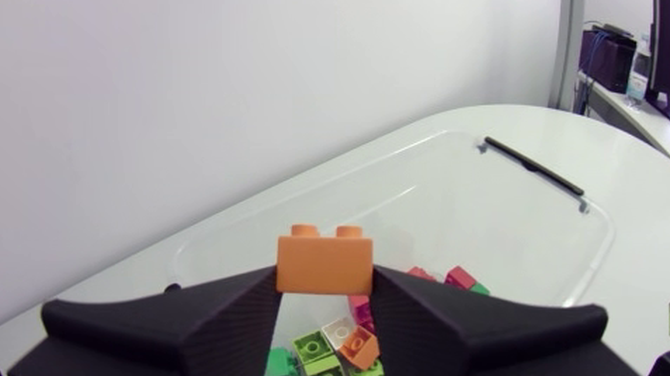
**Question:** Pick the nearer of the orange brick at (326, 267) and the green brick at (323, 371).
1) the orange brick
2) the green brick
**Answer:** 1

**Question:** What's the physical length of the orange brick at (326, 267)?
1) 5.3 centimetres
2) 2.9 centimetres
3) 9.8 centimetres
4) 1.5 centimetres
**Answer:** 2

**Question:** What's the actual width across the orange brick at (326, 267)?
**Answer:** 1.7 centimetres

**Question:** What is the Euclidean distance between the orange brick at (326, 267) and the green brick at (323, 371)?
1) 14.5 centimetres
2) 44.7 centimetres
3) 30.7 centimetres
4) 21.1 centimetres
**Answer:** 4

